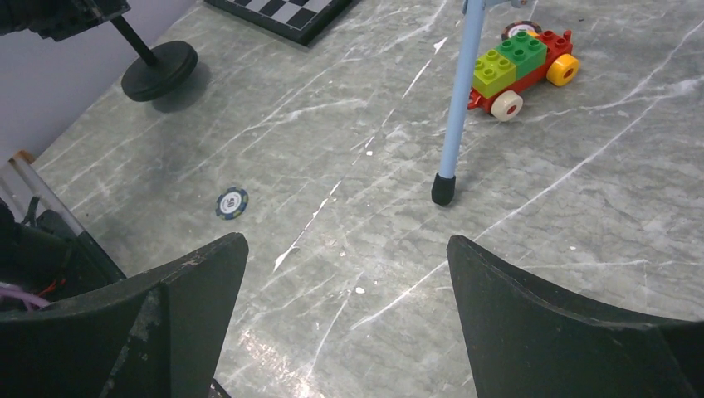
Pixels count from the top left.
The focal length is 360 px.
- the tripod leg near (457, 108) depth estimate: 11.0 inches
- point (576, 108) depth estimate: 12.9 inches
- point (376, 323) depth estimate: 11.5 inches
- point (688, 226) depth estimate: 10.1 inches
